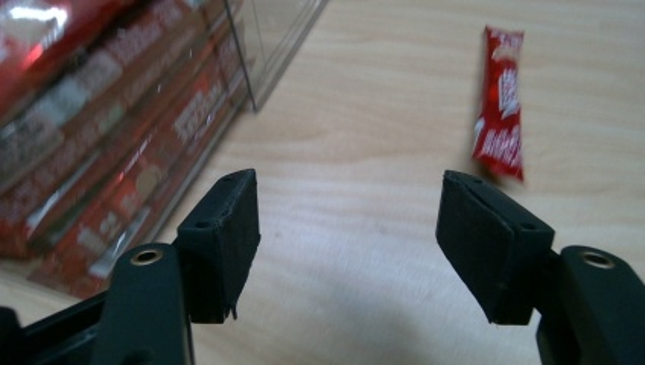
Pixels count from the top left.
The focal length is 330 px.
(1) how far is point column 225, row 96 from the sachets at column 98, row 114 in real life
Tell me briefly.
Solution: About 3.0 in.
(2) How far do you reckon point column 177, row 84 is from point column 218, row 203? Tell me briefly.
Solution: It's about 3.4 in.
(3) What is the depth value of point column 177, row 84? Tell me briefly.
Solution: It's roughly 5.5 in from the lens.
(4) What's the depth to point column 615, row 175? Tell me briefly.
Solution: Close to 6.4 in.
(5) How far does the sachets at column 98, row 114 lie from the point of view of this shot? Tell me briefly.
Solution: Somewhere near 4.3 in.
(6) i need the depth for point column 218, row 203
Tell me briefly.
Solution: It's about 3.1 in away.
